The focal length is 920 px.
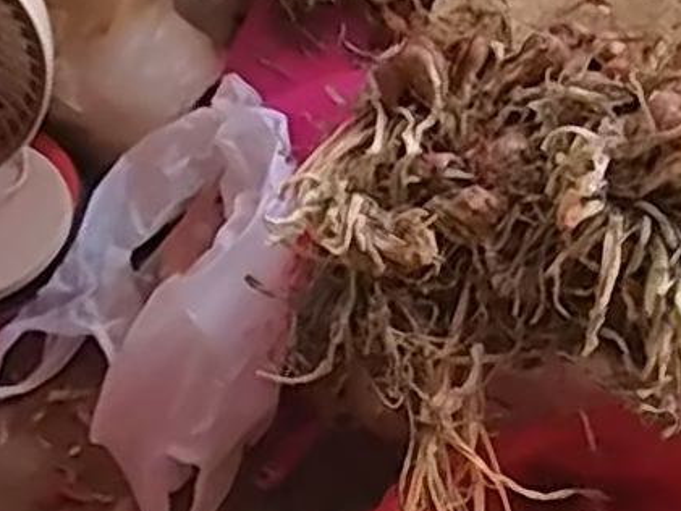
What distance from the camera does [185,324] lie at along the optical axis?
809mm

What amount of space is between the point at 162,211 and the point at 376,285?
49.3cm

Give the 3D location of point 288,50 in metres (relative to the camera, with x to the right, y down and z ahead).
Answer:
(-0.055, -0.242, 1.179)

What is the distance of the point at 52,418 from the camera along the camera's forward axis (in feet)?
3.282

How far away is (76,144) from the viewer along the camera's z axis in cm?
106.8

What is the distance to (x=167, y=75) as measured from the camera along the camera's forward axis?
110.8 cm

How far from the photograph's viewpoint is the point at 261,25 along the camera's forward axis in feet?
3.936

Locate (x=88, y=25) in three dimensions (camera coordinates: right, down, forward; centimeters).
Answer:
(-24.7, -22.9, 103.9)

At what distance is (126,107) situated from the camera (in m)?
1.090

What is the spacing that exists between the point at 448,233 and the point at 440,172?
41mm

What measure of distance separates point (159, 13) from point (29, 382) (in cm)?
41.6

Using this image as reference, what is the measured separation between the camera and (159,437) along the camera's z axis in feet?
2.706

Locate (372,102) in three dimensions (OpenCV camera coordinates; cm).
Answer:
(2.5, -10.4, 66.0)

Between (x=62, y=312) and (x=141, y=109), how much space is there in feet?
0.802

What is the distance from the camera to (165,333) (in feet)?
2.677

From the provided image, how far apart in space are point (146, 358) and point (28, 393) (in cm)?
25.0

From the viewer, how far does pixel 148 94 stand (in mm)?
1101

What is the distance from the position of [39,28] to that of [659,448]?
609mm
